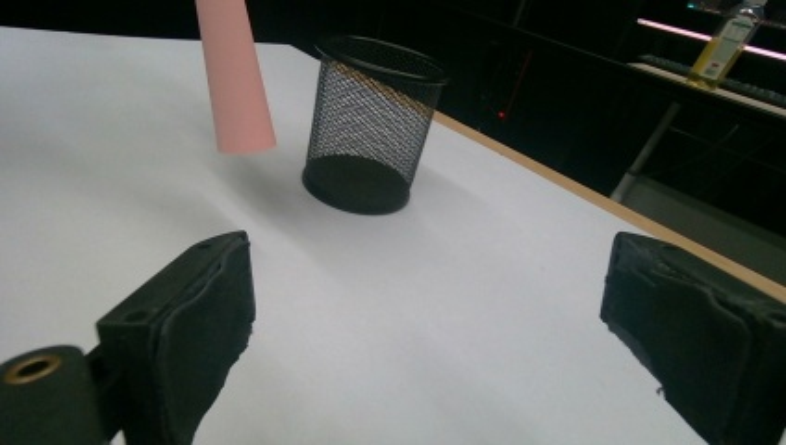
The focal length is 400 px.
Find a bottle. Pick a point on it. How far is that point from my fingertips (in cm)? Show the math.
Where the fingertips would meet: pixel (424, 245), depth ≈ 11.2 cm
Bottle: pixel (735, 32), depth ≈ 96.2 cm
Ahead = object depth - fingertip depth = 96.2 - 11.2 = 85.0 cm
Right of the fingertips ≈ 81.4 cm
Down from the fingertips ≈ -46.2 cm
Distance = sqrt(ahead^2 + right^2 + down^2) = sqrt(85.0^2 + 81.4^2 + (-46.2)^2) = 126.4 cm
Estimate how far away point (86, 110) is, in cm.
30.7
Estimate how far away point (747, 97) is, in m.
1.139
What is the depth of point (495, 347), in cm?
20.5
